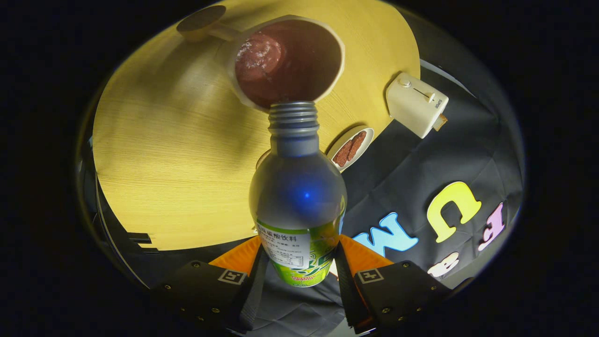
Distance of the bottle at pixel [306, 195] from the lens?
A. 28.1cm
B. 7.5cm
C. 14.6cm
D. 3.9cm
B

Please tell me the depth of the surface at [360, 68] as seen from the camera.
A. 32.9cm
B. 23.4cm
B

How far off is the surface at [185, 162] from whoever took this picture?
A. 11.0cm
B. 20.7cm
B

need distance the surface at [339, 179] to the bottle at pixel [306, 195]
2.6cm

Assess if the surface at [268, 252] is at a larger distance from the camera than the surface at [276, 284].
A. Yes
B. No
B

